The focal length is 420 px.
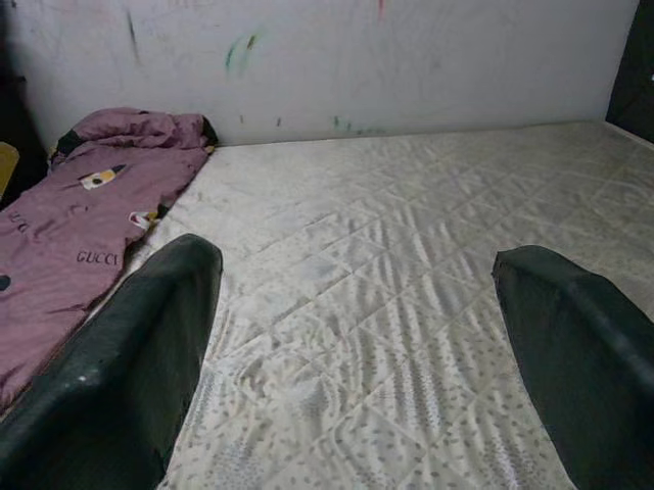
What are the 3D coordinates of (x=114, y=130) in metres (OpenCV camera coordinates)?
(-0.651, -0.340, 1.274)

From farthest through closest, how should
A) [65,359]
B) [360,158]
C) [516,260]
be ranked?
1. [360,158]
2. [516,260]
3. [65,359]

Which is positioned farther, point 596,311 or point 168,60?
point 168,60

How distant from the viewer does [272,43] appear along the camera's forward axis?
122.1 cm

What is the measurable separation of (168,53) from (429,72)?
786 millimetres

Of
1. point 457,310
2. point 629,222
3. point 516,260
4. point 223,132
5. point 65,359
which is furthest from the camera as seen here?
point 223,132

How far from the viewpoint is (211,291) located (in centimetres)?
9.4

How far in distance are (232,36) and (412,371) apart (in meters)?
1.090

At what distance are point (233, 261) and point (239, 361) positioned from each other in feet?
0.828

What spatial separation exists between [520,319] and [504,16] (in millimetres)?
1339

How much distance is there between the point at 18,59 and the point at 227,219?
0.921m

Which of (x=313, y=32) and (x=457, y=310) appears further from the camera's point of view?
(x=313, y=32)

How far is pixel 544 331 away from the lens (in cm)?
8.3

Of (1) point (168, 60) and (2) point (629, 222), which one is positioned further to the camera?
(1) point (168, 60)

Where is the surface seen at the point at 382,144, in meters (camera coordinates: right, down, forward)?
(0.169, -0.294, 1.267)

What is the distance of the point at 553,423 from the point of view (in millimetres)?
81

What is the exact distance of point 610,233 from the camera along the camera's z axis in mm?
788

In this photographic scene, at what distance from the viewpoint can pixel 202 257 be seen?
89 mm

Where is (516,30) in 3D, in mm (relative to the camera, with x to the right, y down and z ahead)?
(542, -603, 1186)

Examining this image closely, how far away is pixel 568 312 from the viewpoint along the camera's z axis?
7.4 cm

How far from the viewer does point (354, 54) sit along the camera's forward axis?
1.233 m

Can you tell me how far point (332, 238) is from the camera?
2.748 ft

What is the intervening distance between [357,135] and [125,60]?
2.432 feet
